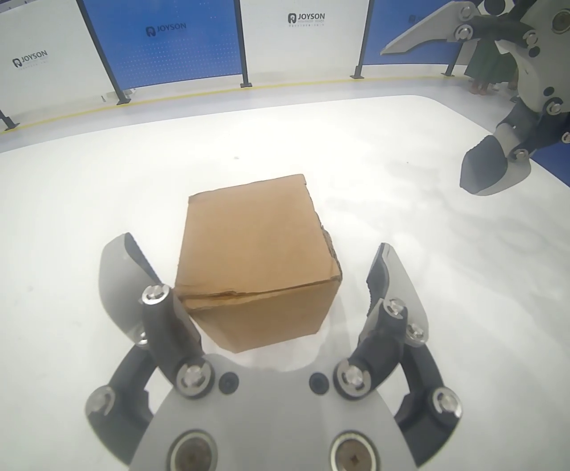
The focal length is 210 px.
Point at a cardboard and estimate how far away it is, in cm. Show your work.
Pixel: (258, 278)
Endpoints: (175, 283), (332, 245)
Size in pixels = √((332 - 175)² + (283 - 245)²) = 162 px
True size ≈ 8.3 cm
Depth = focal length × true size / size in pixels = 210 × 8.3 / 162 = 10.8 cm
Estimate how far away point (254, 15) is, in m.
2.060
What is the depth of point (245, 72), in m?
2.447
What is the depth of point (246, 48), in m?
2.286
